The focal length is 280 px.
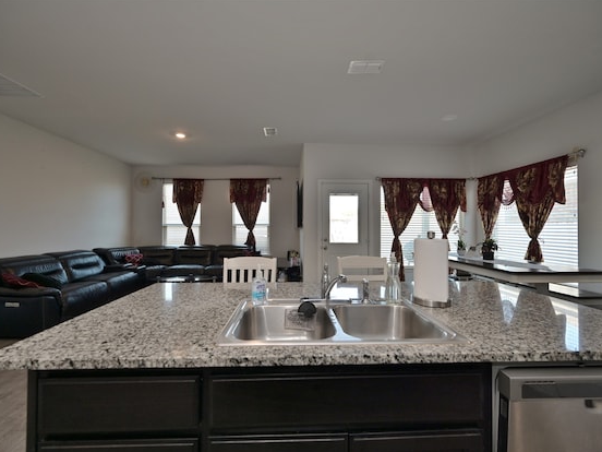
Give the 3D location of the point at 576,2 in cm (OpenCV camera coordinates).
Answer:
(168, -136, 172)

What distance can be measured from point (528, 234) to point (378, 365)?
3873 millimetres

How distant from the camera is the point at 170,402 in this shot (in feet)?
2.69

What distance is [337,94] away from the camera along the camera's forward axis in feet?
9.47

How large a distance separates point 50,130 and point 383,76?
4.54 metres

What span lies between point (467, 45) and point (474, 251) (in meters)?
3.06

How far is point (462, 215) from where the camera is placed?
498 cm

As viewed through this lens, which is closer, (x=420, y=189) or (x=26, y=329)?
(x=26, y=329)

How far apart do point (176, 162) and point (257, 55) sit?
4258mm

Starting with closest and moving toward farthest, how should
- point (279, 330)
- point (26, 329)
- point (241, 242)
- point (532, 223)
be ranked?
point (279, 330)
point (26, 329)
point (532, 223)
point (241, 242)

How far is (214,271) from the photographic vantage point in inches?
204

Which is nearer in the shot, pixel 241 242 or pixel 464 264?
pixel 464 264

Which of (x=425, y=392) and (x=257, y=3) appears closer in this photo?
(x=425, y=392)

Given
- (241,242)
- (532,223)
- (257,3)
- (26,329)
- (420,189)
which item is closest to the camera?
(257,3)

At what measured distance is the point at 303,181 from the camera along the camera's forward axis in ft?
15.8

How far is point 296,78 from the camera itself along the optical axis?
2562 mm

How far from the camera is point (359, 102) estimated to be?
10.1 feet

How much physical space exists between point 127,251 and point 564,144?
6.82m

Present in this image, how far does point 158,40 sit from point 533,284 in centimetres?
386

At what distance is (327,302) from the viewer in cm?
141

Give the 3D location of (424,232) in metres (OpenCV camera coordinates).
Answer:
(2.15, 0.10, 4.90)

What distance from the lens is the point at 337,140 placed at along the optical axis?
4.50 metres

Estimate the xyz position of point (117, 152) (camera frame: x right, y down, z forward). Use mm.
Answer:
(-3333, -1337, 5097)
